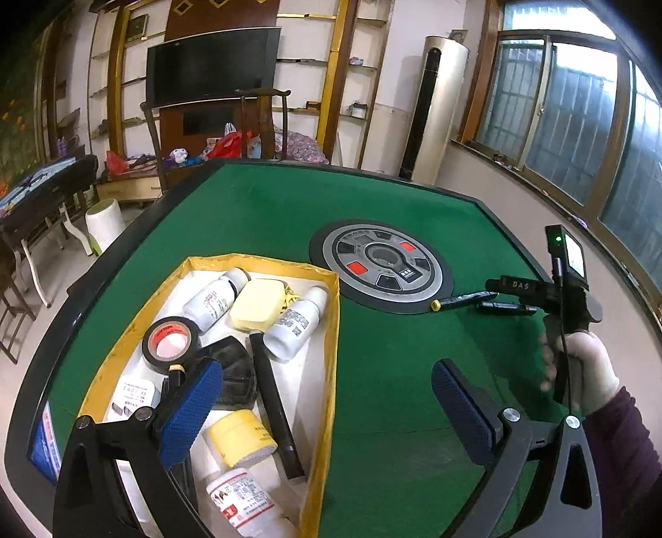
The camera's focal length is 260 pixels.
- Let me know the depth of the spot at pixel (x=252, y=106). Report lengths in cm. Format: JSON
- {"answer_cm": 171.3}
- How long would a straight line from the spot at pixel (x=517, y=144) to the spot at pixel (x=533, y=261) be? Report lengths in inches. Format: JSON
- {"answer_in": 56.3}
